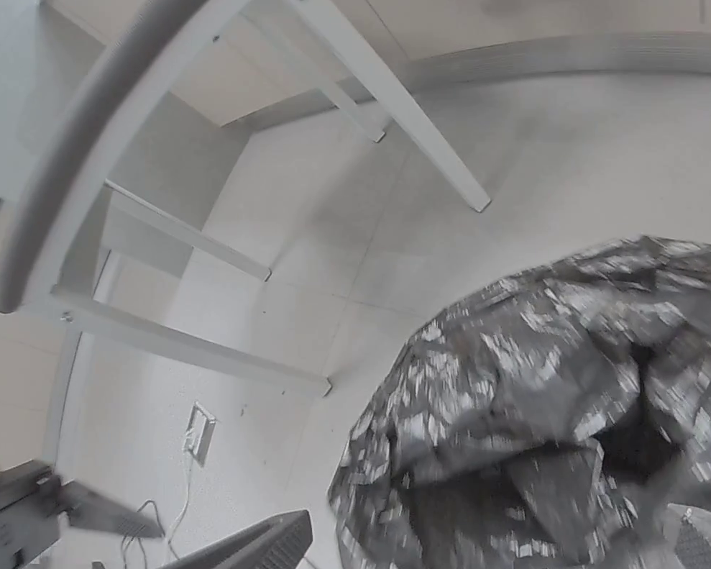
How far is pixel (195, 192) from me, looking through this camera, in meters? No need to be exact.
Roughly 1.17m from the viewpoint.
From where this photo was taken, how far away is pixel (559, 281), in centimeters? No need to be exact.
Its depth is about 15cm.
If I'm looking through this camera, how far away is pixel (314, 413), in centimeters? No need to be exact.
Close to 59cm.
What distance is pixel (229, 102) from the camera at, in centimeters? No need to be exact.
Maybe 100cm.
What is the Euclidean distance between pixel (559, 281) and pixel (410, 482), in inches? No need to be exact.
The distance is about 5in.
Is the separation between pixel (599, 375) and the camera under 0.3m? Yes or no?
Yes
